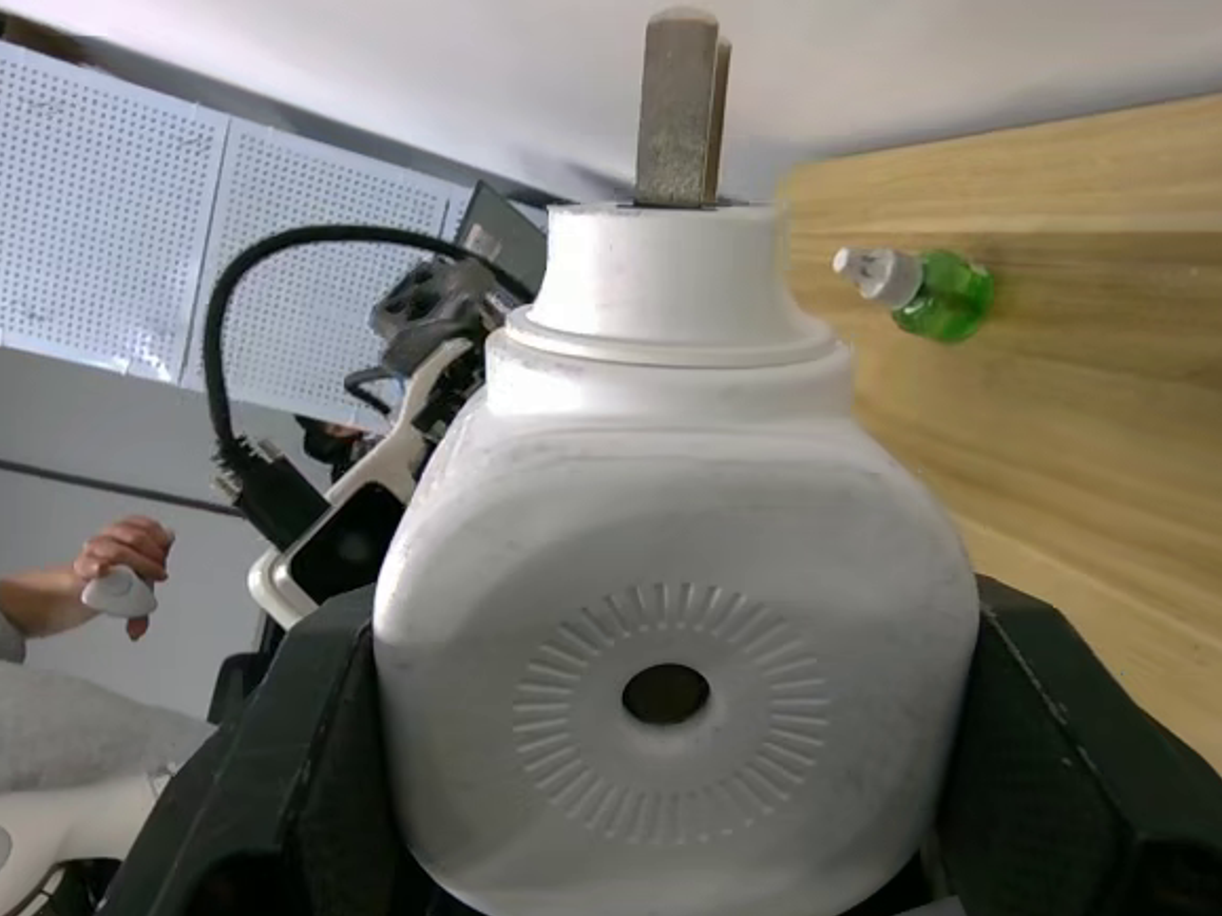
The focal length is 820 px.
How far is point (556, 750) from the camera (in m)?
0.078
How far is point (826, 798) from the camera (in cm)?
7.9
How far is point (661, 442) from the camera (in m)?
0.070
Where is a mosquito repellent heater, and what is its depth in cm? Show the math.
Location: (665, 697)
Endpoints: (383, 570), (971, 570)
Size in the image = 971 − 383 = 588 px
True size ≈ 5.3 cm
Distance from the camera = focal length × true size / size in the image = 820 × 5.3 / 588 = 7.4 cm
